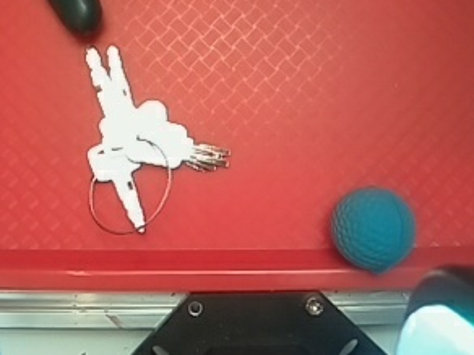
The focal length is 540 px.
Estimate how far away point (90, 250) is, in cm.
29.8
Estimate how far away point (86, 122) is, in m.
0.303
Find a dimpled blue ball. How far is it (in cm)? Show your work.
Position in the image: (372, 222)
Opposite edges: (331, 230), (414, 230)
Size in the image = 414 − 331 = 83 px
Actual size ≈ 4.1 cm
Depth = focal length × actual size ÷ size in the image = 540 × 4.1 ÷ 83 = 26.7 cm
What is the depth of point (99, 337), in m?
0.297
